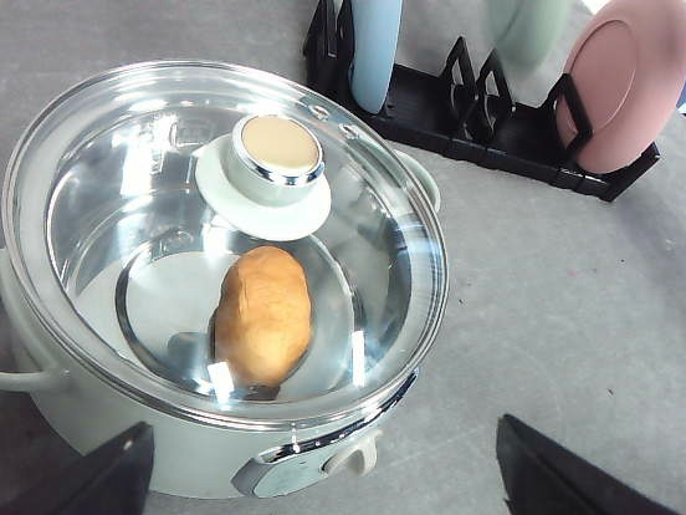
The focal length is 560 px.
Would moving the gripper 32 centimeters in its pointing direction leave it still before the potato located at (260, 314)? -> no
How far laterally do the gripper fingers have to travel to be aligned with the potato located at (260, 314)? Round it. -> 4 centimeters to the left
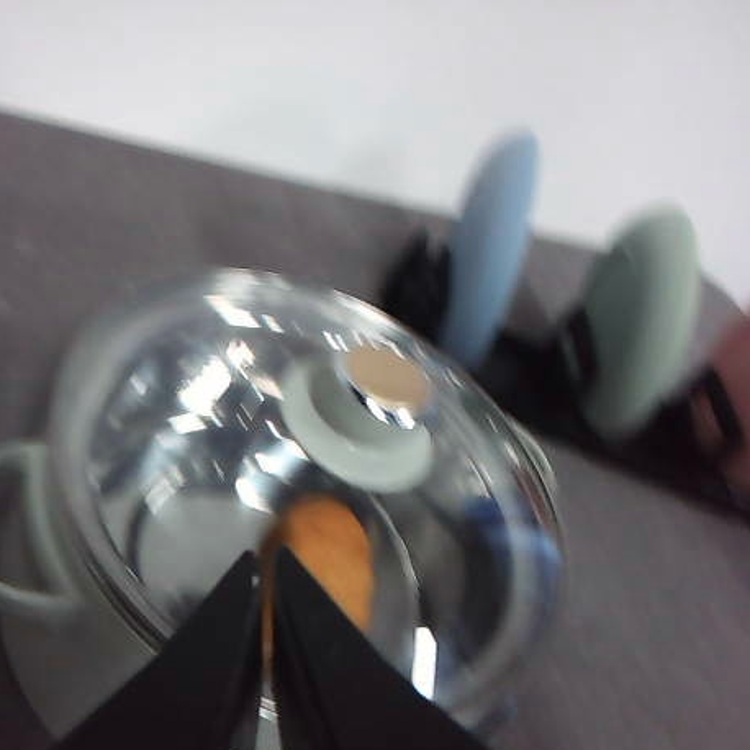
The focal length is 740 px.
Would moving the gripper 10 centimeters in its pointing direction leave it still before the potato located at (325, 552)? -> yes
